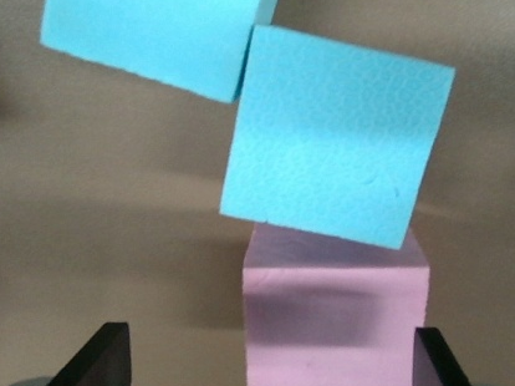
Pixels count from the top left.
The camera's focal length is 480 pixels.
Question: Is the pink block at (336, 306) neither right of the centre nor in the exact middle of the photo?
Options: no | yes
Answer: no

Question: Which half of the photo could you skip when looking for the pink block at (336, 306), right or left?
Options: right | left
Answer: left

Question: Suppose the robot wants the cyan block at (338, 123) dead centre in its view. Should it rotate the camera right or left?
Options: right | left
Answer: right

